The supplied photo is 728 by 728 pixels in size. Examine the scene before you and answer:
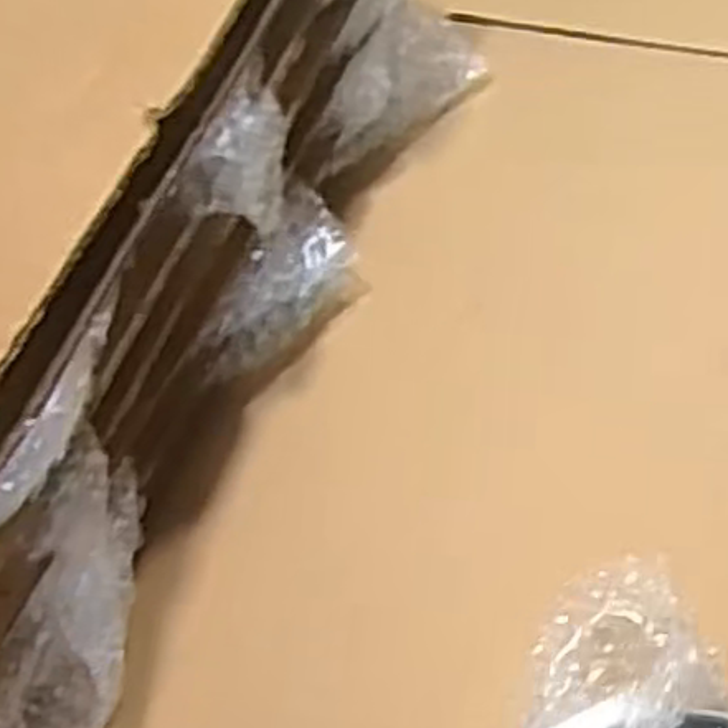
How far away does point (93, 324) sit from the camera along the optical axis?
0.36 m

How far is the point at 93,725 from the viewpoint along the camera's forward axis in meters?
0.38

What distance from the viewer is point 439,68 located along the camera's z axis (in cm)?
55.3

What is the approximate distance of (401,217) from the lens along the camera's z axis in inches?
20.66

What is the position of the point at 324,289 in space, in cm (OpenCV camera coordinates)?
(-1.5, -3.2, 49.1)

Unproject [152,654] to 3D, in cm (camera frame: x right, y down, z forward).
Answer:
(-7.7, 10.9, 41.7)

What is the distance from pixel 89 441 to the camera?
1.219ft

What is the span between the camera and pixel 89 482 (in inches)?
14.60

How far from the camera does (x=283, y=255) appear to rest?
474 mm

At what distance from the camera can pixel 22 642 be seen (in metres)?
0.39

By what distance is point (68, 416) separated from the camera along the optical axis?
1.151ft

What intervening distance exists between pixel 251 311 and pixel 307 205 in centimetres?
5.6

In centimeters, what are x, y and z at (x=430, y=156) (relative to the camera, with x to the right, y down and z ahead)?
(3.4, -10.1, 54.3)
